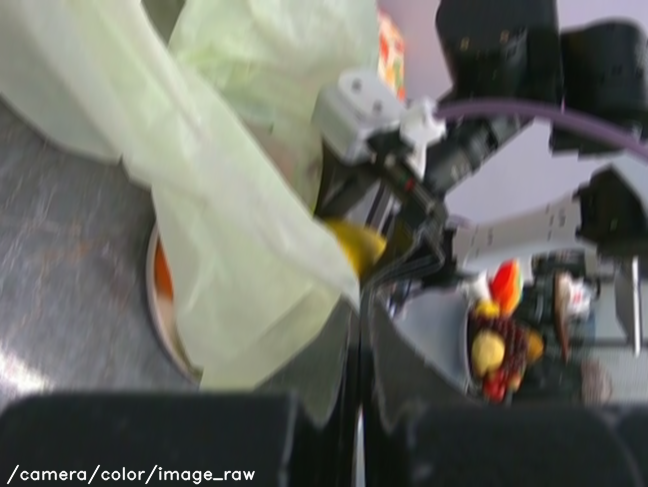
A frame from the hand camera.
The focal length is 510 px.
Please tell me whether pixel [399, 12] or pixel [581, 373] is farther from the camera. pixel [581, 373]
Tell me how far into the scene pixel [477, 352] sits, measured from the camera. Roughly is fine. 110 centimetres
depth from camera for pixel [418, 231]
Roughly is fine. 32 centimetres
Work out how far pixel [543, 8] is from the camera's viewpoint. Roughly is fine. 27 centimetres
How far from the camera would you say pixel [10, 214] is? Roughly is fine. 33 centimetres
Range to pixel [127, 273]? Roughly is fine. 40 centimetres
